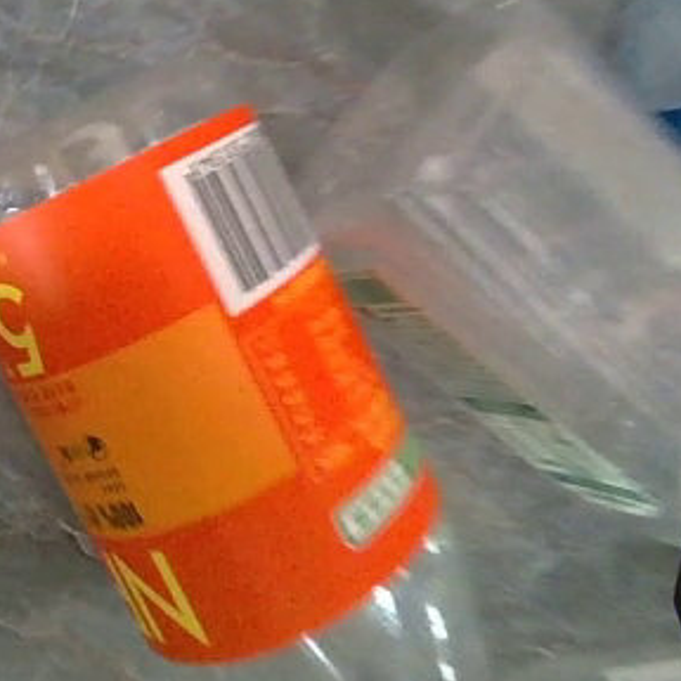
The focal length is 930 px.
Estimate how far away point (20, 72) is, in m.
0.194
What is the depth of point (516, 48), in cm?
15.9
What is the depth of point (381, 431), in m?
0.148
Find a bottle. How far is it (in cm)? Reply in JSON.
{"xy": [133, 258], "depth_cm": 13.3}
